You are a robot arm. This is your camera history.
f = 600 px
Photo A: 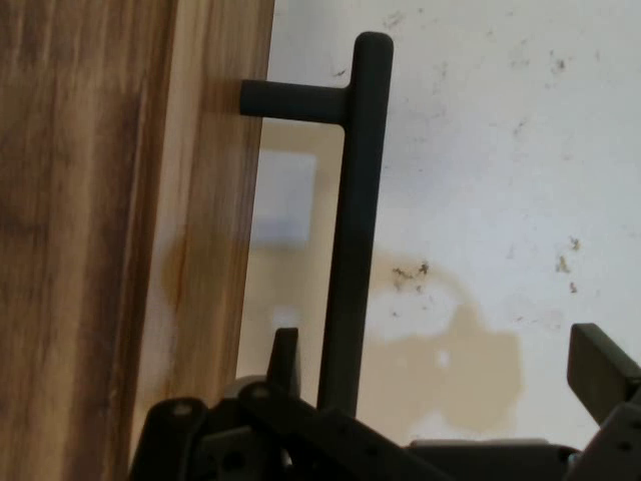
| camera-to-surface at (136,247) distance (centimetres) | 17 |
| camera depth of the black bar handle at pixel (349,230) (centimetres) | 22 |
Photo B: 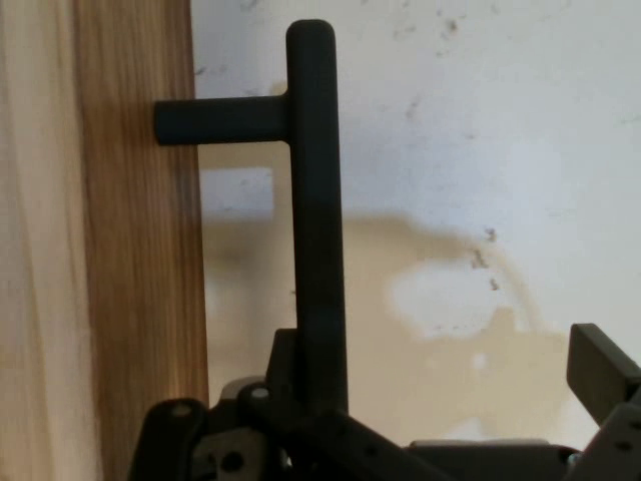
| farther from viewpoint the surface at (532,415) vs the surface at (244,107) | surface at (532,415) |
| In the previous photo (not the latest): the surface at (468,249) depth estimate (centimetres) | 29 |
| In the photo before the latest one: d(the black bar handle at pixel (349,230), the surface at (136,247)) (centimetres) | 8 |
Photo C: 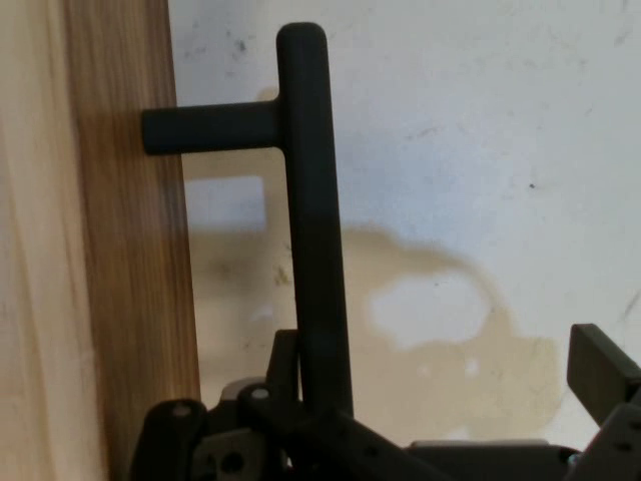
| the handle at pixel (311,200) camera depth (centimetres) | 18 |
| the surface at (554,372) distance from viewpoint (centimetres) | 25 |
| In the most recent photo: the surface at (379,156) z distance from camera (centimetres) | 25 |
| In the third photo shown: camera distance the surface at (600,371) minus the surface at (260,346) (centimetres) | -10 |
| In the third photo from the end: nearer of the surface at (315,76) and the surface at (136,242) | surface at (136,242) |
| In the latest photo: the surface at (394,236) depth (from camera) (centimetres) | 25 |
